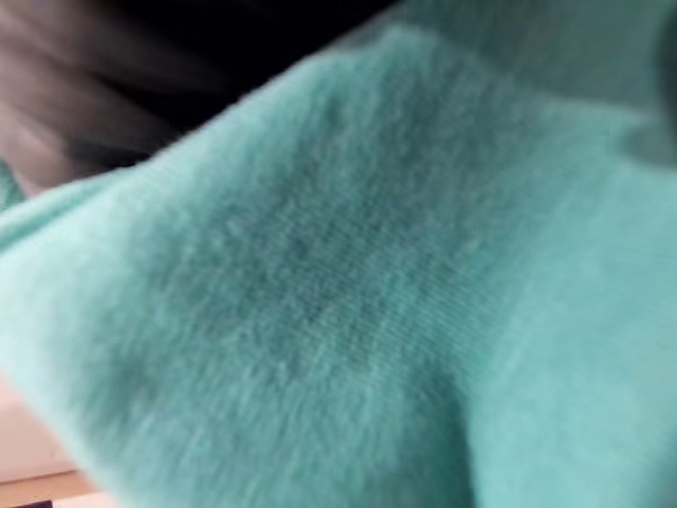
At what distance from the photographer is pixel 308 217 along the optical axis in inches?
1.64

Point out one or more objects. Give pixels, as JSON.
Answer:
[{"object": "teal cloth", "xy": [349, 297]}]

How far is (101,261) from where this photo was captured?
0.038 metres

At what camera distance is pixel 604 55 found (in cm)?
4.4

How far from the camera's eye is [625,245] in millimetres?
43

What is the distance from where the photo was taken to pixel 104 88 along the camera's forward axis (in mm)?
61

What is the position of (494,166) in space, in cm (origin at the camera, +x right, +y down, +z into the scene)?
(2.3, -1.4, 4.4)

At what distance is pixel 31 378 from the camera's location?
0.036 meters

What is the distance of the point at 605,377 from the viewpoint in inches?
1.65

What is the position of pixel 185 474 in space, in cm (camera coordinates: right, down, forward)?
(-1.8, 2.6, 4.0)

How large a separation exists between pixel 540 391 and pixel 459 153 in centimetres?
3.5

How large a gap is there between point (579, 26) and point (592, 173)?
0.020 m

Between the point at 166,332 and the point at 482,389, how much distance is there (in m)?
0.044

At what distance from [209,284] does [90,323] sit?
0.046ft

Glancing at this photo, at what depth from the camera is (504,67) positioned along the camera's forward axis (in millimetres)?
43
